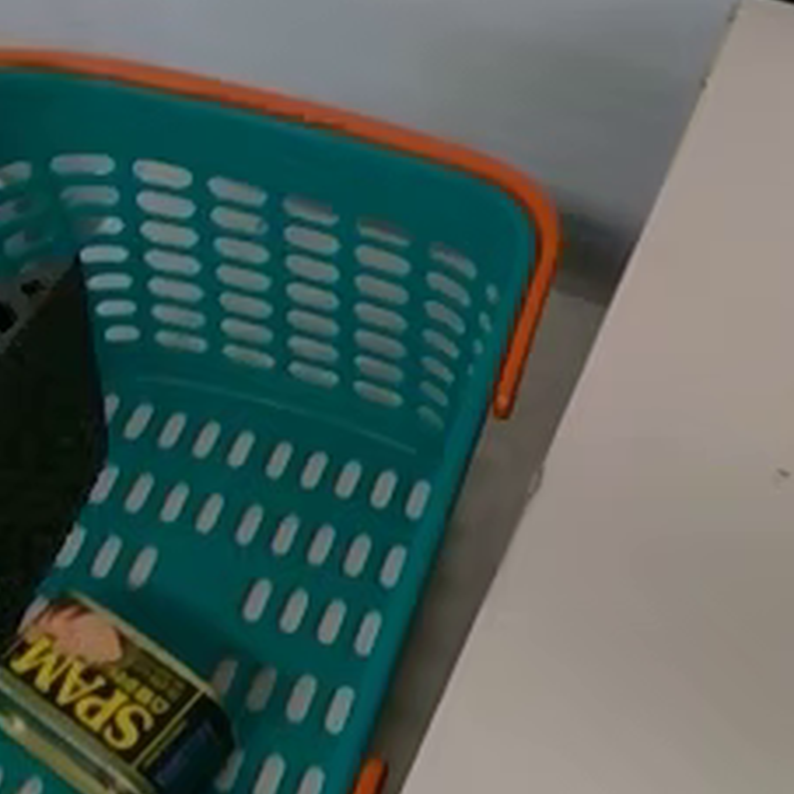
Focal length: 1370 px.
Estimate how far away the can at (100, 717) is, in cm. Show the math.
Actual span ≈ 6.0 cm
Opposite edges: (58, 771), (156, 648)
Span in the image = √((156 − 58)² + (771 − 648)²) = 157 px
Depth = focal length × actual span ÷ span in the image = 1370 × 6.0 ÷ 157 = 52.4 cm
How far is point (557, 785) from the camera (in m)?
0.358
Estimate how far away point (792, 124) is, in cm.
51.5
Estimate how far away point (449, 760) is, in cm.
35.9
